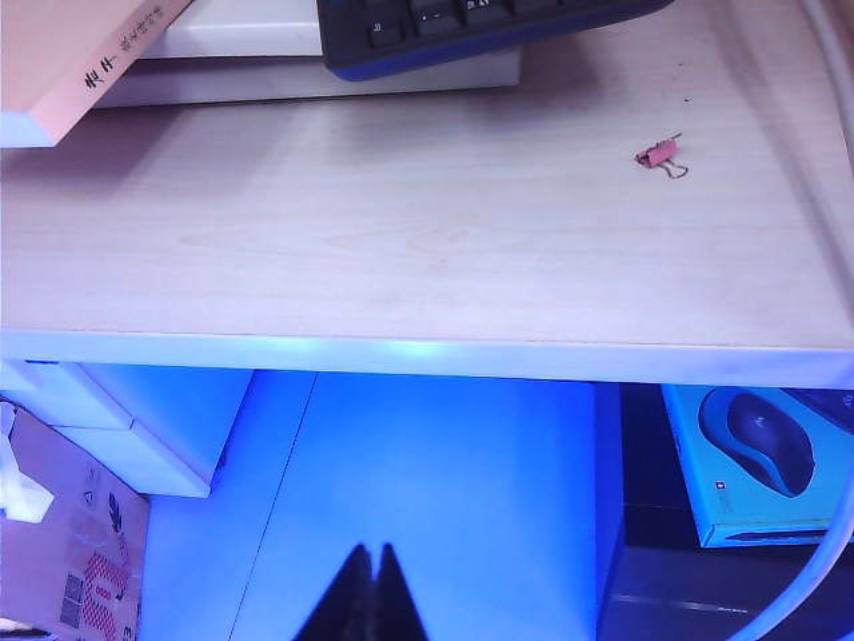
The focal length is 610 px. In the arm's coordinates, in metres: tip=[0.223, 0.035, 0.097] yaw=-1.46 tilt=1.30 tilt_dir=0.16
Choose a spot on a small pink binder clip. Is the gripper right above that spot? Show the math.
Small pink binder clip: at (657, 156)
Where the gripper would land: below the picture
Gap right in the picture ~ 0.095 m
Gap up in the picture ~ 0.212 m
Picture right, in the arm's axes = (cos(yaw), sin(yaw)) = (cos(-1.46), sin(-1.46)) = (0.111, -0.994)
Picture up, in the arm's axes = (-sin(yaw), cos(yaw)) = (0.994, 0.111)
Move = gap right * picture right + gap up * picture up = 0.095 * (0.111, -0.994) + 0.212 * (0.994, 0.111) = (0.221, -0.071) m
Goal = tip + move = (0.223, 0.035) + (0.221, -0.071) = (0.444, -0.036) m
Distance to move = sqrt(0.221**2 + (-0.071)**2) = 0.232 m
Lined up (within 0.02 m)? 0.232 >= 0.02, so no
